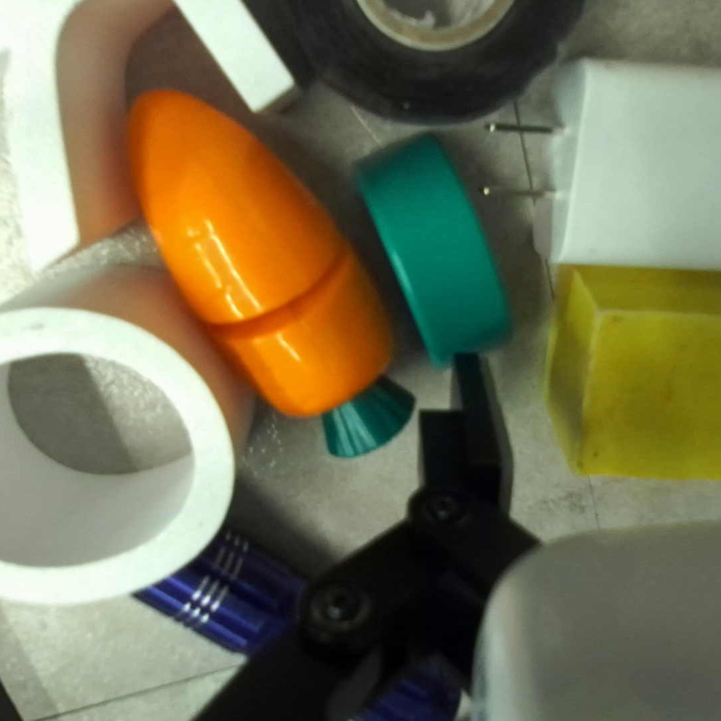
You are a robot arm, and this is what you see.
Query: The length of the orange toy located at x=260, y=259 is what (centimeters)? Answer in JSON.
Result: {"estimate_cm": 7.0}
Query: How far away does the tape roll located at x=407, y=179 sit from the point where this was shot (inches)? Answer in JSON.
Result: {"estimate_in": 5.6}
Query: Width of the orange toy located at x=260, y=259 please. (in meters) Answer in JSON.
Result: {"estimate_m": 0.031}
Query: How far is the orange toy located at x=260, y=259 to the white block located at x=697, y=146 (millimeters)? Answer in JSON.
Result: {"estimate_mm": 87}
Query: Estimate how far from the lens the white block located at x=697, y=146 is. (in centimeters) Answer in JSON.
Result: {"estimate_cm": 13.9}
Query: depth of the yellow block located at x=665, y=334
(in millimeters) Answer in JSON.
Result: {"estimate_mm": 147}
